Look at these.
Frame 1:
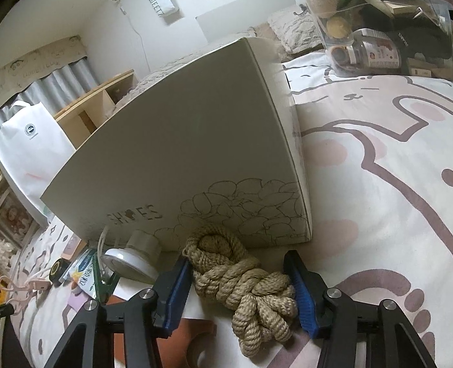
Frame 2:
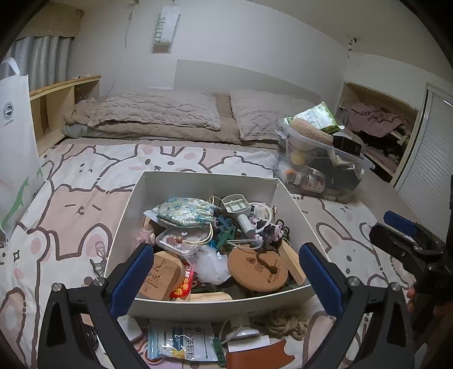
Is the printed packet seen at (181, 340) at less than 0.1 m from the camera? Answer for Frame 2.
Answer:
no
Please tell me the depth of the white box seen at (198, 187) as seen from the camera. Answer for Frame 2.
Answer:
0.375 m
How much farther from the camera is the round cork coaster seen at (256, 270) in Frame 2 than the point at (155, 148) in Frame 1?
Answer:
0.143 m
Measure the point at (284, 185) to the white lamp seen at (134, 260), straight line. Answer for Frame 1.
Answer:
0.109 m
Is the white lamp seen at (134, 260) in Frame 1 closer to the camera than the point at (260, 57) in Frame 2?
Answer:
yes
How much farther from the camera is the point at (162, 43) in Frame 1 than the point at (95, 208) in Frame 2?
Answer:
0.663 m
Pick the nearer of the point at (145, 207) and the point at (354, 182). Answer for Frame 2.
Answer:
the point at (145, 207)
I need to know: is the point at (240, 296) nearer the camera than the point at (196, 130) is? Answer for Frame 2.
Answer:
yes
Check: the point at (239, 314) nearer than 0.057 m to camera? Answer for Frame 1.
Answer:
no
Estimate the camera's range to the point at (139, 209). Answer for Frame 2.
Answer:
0.313 m
